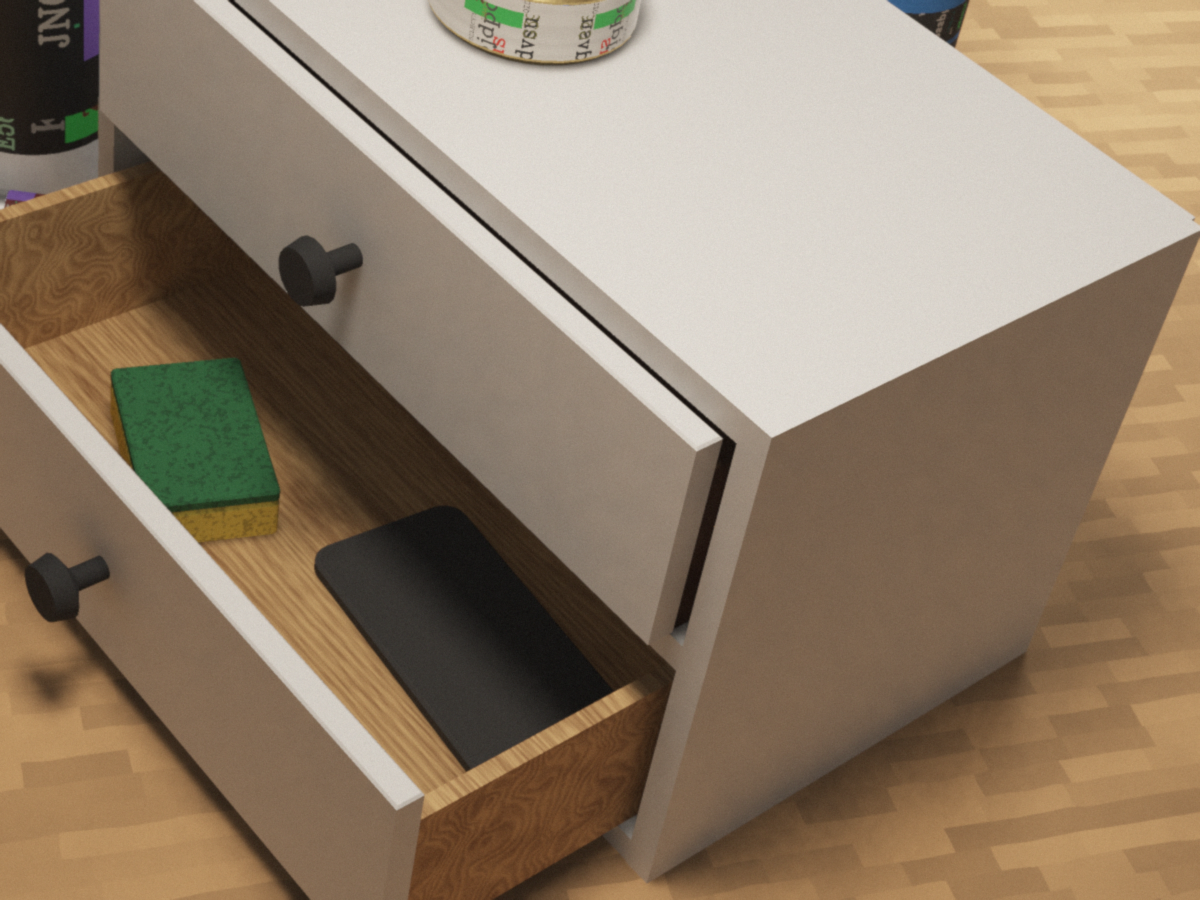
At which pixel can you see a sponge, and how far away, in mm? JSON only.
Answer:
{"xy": [197, 445], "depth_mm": 983}

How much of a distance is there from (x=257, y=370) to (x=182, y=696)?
0.752ft

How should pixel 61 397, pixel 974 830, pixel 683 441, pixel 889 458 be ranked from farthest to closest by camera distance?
pixel 974 830 > pixel 61 397 > pixel 889 458 > pixel 683 441

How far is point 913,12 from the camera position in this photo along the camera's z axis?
3.701ft

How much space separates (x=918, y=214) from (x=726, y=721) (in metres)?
0.204

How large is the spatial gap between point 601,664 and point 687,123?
0.784 feet

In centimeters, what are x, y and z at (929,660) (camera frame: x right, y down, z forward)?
(14.0, 8.9, 95.7)

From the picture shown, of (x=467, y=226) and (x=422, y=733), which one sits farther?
(x=422, y=733)

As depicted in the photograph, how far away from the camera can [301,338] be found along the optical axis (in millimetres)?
1087

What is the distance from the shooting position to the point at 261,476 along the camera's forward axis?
975 millimetres

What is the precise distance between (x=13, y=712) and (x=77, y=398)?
17.5 centimetres

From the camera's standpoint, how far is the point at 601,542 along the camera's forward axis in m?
0.818

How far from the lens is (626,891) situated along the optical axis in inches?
35.32

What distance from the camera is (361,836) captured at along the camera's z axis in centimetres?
79.8

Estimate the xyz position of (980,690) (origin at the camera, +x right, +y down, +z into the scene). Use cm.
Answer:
(17.0, 10.7, 100.8)

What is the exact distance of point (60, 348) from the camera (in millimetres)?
1055

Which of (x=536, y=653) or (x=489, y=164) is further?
(x=536, y=653)

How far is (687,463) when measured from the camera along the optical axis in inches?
29.94
